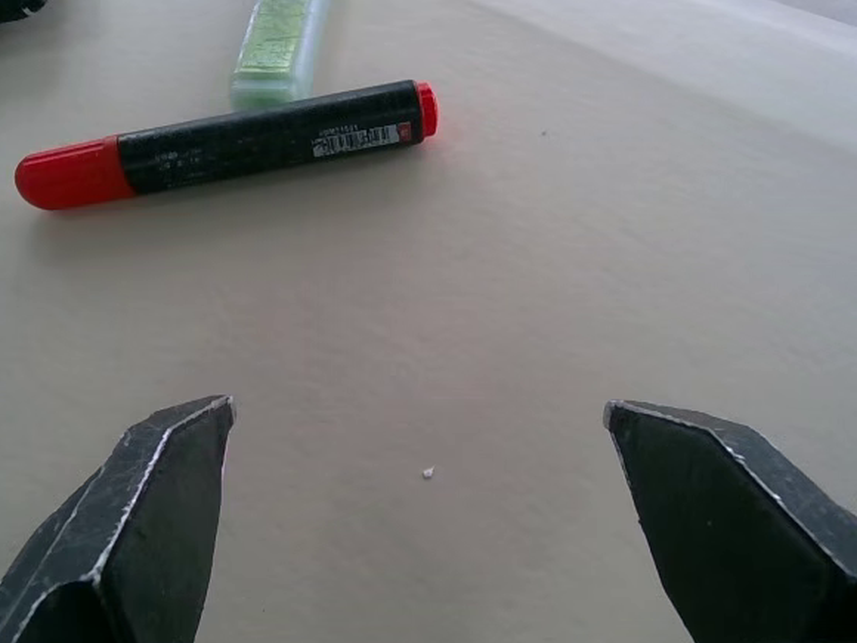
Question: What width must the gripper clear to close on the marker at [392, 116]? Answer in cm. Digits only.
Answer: 1.8

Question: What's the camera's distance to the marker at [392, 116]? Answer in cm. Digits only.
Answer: 18.0

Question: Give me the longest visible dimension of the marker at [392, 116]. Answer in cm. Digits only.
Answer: 13.2

